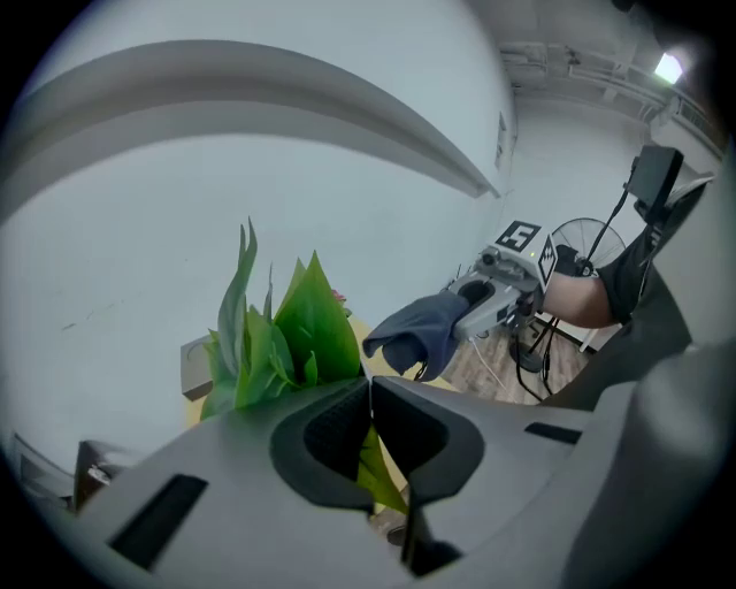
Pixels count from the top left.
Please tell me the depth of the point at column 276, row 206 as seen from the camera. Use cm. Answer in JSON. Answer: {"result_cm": 43.7}
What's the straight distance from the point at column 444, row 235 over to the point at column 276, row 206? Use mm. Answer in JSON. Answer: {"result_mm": 1228}
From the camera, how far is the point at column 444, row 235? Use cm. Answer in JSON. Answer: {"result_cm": 127.5}
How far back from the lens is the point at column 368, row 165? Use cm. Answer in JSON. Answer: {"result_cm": 57.1}
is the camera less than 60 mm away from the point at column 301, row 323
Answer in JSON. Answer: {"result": false}
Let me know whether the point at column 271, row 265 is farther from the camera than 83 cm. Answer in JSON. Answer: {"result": false}
